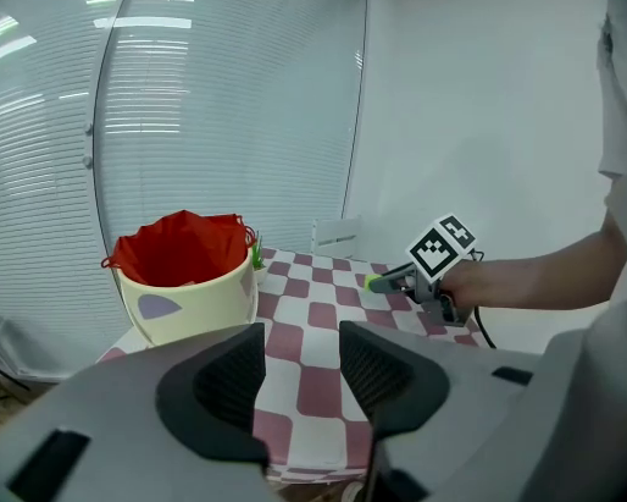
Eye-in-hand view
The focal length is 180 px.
- camera to the red liner @ x=182, y=276 distance pls
Use inches.
- 10.4 inches
- Tell me if the spot at pixel x=197, y=297 is nearer to the camera than 9.8 inches. Reply YES or NO.
- YES
- Which has the larger depth value, the spot at pixel x=409, y=254 or the spot at pixel x=262, y=148?
- the spot at pixel x=262, y=148
- Give me the range from the camera to the spot at pixel x=423, y=323. Use inches.
- 16.5 inches
- Estimate the real-world distance between the spot at pixel x=411, y=164 and the red liner @ x=182, y=276. Use inches.
- 43.8 inches
- Please compute the straight-line distance between the spot at pixel x=383, y=98 and the spot at pixel x=423, y=323. Use inches.
- 44.2 inches
- How far from the camera would you say the spot at pixel x=383, y=98 is? Use inches.
- 32.1 inches
- Next, the distance between the spot at pixel x=409, y=254 and the spot at pixel x=290, y=78. Use inches.
- 31.3 inches
